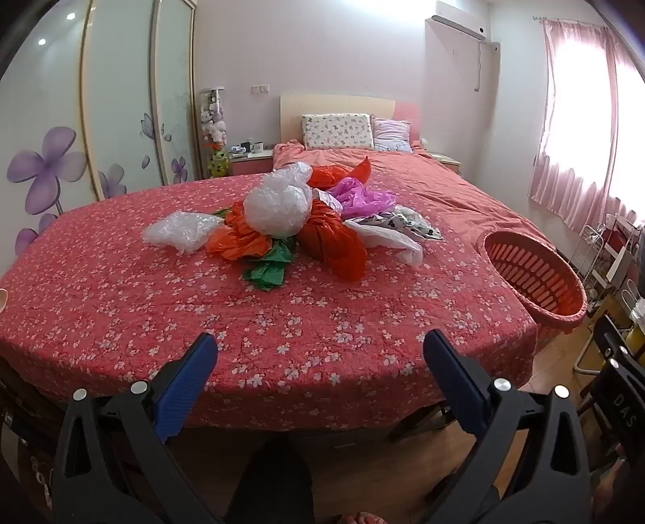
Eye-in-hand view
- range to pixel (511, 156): 2.21 m
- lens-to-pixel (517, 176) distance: 2.19 m
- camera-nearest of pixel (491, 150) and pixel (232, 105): pixel (232, 105)
